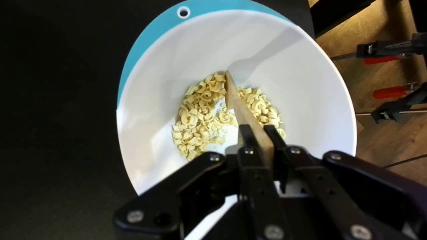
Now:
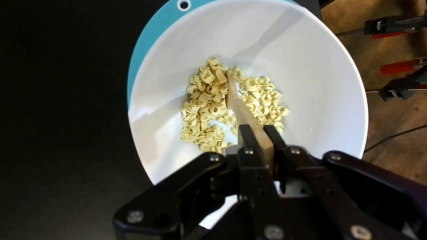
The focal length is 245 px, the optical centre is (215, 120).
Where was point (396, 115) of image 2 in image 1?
[392, 145]
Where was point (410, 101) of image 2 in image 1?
[406, 132]
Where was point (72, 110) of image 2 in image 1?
[66, 116]
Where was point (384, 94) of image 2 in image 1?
[376, 117]
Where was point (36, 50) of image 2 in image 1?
[37, 56]
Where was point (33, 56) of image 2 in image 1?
[33, 61]
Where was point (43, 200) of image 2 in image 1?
[25, 207]
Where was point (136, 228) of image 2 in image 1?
on the gripper
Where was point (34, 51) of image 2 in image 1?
[35, 56]
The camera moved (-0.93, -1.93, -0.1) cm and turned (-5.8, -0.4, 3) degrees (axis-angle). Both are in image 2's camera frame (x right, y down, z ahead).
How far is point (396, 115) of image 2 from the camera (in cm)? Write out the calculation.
In image 1: (392, 145)
Lens distortion: small
Without the rotation = (392, 145) rotated by (5.8, 0.4, -3) degrees = (394, 111)
Parallax in y = 111 - 115 = -4 px, too small to triangulate
Depth ≈ 132.1 cm
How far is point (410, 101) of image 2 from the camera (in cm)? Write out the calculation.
In image 1: (406, 132)
Lens distortion: small
Without the rotation = (406, 132) rotated by (5.8, 0.4, -3) degrees = (409, 97)
Parallax in y = 97 - 101 = -4 px, too small to triangulate
Depth ≈ 131.9 cm
